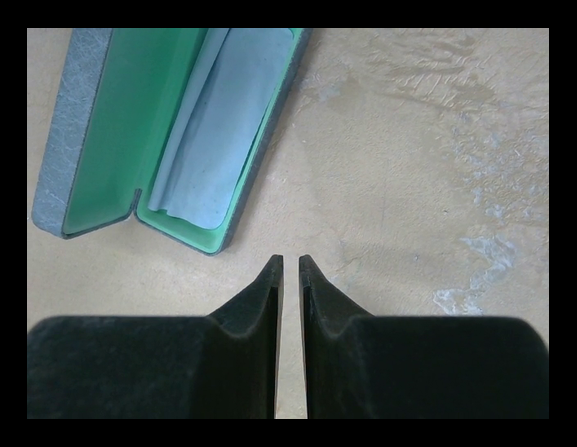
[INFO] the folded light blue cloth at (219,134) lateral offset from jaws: left by 4.5 cm
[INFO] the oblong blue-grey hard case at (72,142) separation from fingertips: 11.0 cm
